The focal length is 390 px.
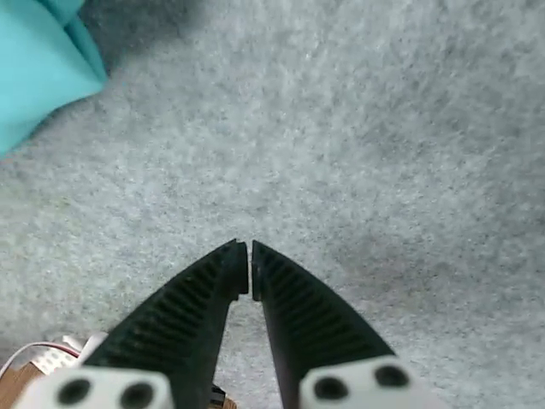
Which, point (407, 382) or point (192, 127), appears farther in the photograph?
point (192, 127)

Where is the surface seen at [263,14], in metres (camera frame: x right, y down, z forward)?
(-0.003, -0.062, 0.126)

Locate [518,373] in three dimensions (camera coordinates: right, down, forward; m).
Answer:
(0.132, 0.090, 0.210)

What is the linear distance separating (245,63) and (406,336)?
159 mm

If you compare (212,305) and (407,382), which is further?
(212,305)

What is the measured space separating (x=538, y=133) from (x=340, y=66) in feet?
0.237

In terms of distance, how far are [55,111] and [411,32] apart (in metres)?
0.139

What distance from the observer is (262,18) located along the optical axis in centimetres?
12.7

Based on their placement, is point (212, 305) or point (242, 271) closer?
point (212, 305)

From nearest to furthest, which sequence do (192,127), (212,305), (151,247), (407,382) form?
(407,382)
(212,305)
(192,127)
(151,247)

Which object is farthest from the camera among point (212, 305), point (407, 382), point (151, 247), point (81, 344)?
point (81, 344)

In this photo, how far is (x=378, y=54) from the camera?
0.128 meters

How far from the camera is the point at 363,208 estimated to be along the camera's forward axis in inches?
6.45

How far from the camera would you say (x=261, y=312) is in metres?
0.212

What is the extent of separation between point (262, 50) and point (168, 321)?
0.302 ft

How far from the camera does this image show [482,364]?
0.690 feet

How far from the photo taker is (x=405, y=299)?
0.625 feet

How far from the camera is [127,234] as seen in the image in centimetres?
19.4

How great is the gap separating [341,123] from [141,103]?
0.078m

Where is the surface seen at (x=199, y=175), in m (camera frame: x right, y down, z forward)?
(-0.031, -0.012, 0.167)

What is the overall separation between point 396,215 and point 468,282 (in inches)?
2.00

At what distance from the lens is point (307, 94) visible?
5.47 inches

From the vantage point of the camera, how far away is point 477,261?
171 mm
